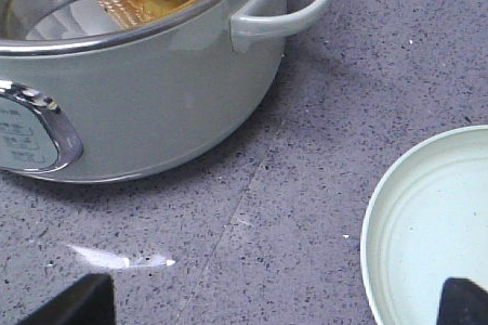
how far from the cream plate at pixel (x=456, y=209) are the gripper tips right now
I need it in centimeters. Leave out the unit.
26.0
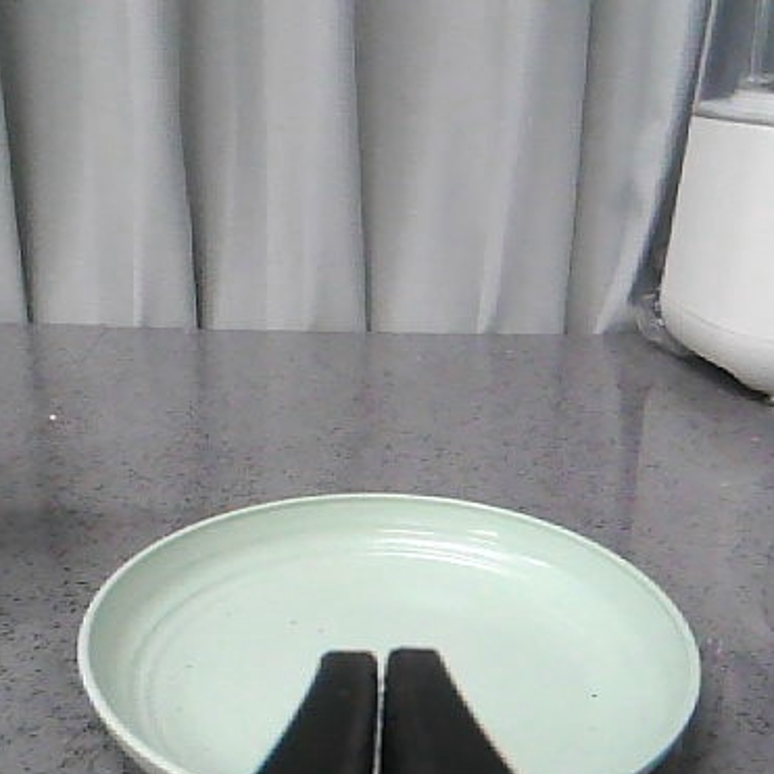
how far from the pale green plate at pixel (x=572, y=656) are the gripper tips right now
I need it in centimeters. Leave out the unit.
25.5
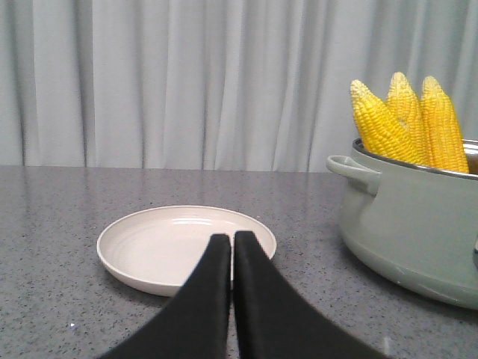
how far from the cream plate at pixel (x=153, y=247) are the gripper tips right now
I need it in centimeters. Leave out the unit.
33.8
